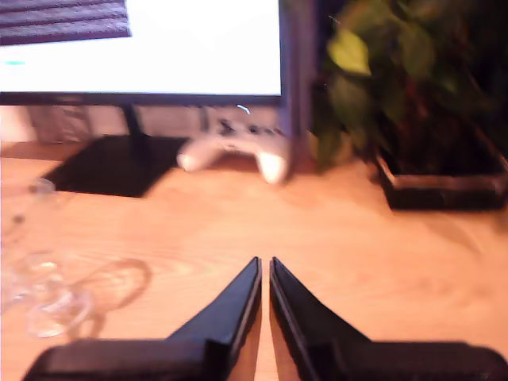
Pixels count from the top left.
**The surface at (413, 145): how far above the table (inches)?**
Measured up from the table, the surface at (413, 145) is at 1.7 inches.

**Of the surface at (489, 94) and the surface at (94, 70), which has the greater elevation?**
The one that's higher is the surface at (94, 70).

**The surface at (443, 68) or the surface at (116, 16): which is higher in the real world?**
The one that's higher is the surface at (116, 16).

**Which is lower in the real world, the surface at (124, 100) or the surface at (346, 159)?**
The one that's lower is the surface at (346, 159).

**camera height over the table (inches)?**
The lens's height over the table is 9.2 inches.

